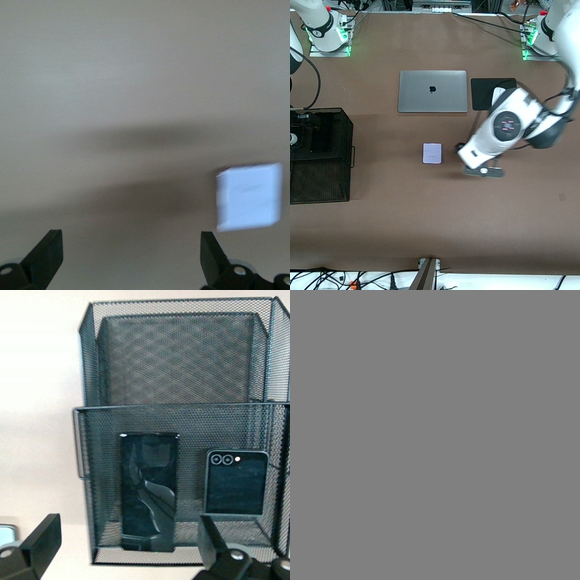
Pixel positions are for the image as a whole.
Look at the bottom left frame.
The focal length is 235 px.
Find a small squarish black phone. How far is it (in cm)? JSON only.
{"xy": [237, 482], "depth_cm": 27.9}
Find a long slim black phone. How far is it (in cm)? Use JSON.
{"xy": [148, 492], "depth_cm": 28.7}
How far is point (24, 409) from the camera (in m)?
0.409
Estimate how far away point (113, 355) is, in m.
0.386
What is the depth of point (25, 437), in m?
0.419
